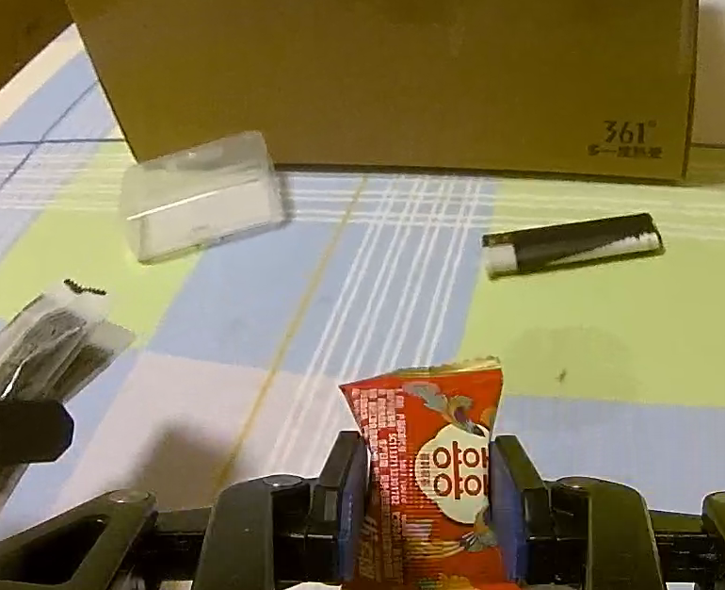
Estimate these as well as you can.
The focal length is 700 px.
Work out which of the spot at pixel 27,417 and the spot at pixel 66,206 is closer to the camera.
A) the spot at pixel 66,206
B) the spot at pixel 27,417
B)
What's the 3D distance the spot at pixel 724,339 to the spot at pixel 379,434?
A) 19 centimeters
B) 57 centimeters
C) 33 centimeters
A)
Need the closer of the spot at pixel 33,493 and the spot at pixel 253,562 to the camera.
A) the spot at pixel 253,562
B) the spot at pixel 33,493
A)
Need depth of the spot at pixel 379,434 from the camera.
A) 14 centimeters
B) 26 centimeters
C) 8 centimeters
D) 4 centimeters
A)
